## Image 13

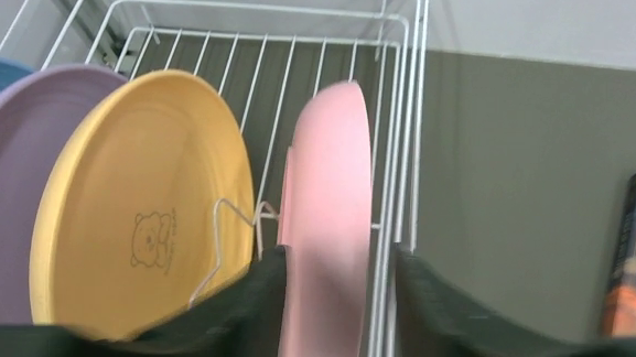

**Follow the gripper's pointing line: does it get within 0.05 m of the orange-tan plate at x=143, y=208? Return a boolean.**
False

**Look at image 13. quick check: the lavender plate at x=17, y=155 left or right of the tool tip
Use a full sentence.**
Measured against the claw, the lavender plate at x=17, y=155 lies left.

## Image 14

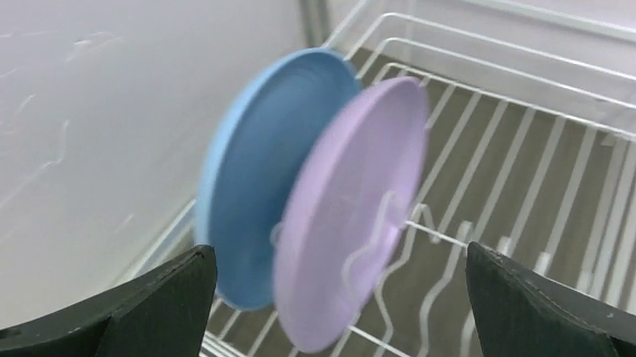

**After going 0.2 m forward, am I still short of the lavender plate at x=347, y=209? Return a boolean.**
False

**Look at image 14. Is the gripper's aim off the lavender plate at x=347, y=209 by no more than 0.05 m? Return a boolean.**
False

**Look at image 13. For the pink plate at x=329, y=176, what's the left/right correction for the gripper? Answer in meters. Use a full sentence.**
Taken left-right from the claw, the pink plate at x=329, y=176 is located 0.004 m left.

